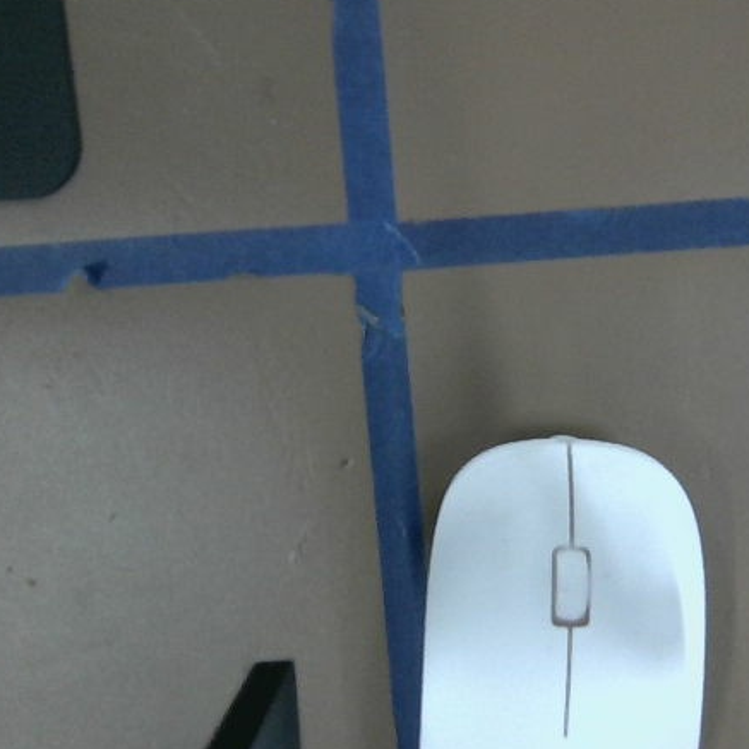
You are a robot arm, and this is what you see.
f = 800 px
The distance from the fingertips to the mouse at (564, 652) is 1.0 cm.
